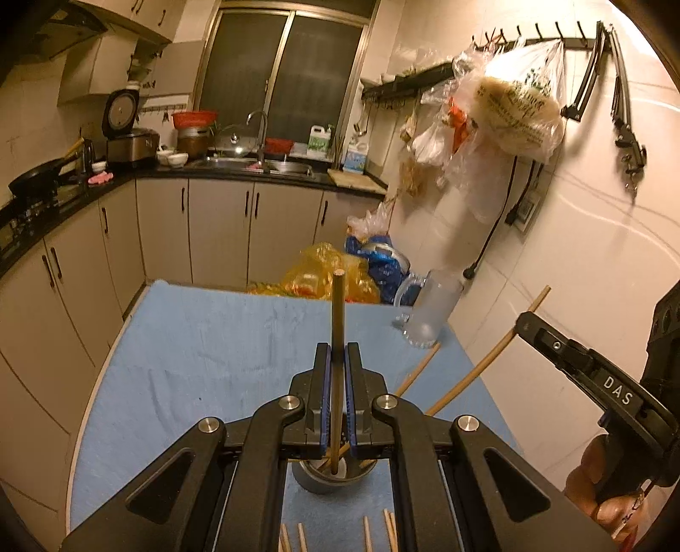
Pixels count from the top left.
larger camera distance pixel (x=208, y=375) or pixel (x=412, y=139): pixel (x=412, y=139)
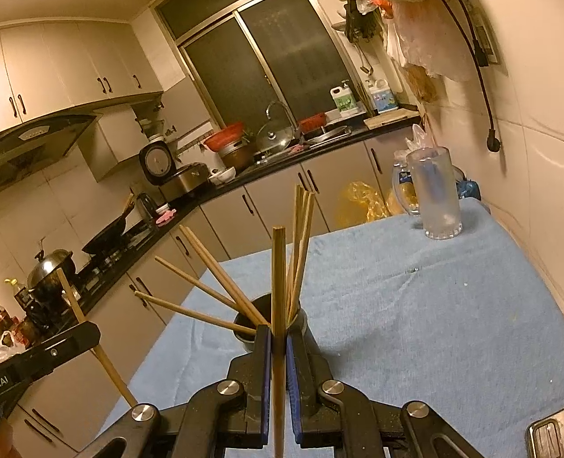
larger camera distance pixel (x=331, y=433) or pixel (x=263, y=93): pixel (x=263, y=93)
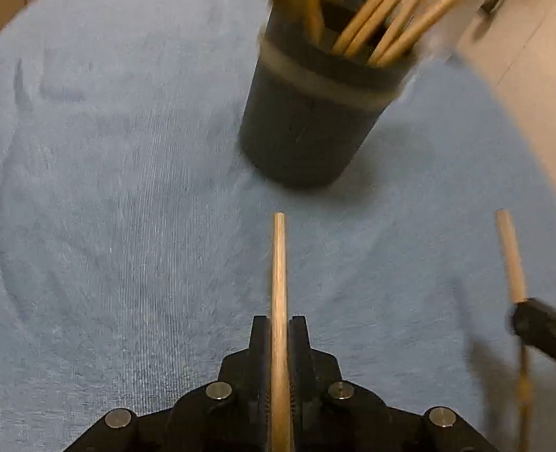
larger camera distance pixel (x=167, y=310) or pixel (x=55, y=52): pixel (x=55, y=52)
